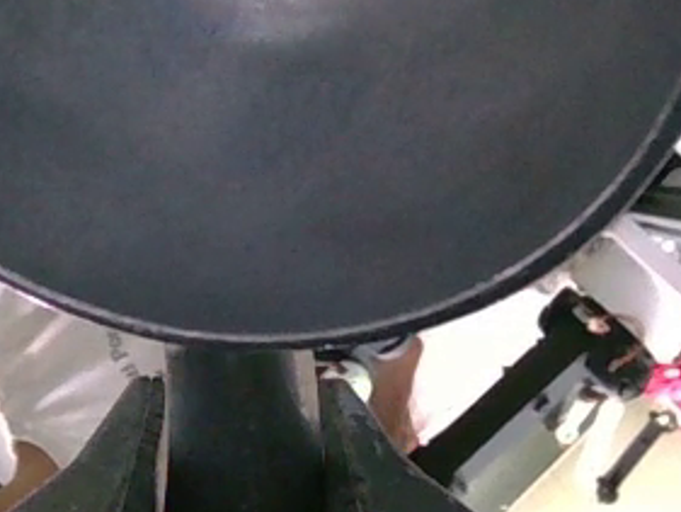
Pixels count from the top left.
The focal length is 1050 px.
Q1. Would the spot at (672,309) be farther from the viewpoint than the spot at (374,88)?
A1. Yes.

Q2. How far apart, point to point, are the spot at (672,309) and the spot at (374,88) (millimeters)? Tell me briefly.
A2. Around 836 mm.

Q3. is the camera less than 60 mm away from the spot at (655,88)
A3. No.

